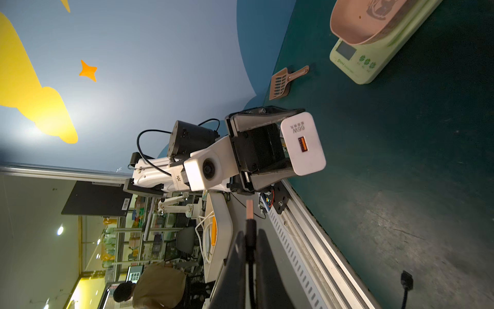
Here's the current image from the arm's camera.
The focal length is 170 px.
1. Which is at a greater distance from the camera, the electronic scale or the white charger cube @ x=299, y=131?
electronic scale
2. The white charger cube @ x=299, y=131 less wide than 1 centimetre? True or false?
False.
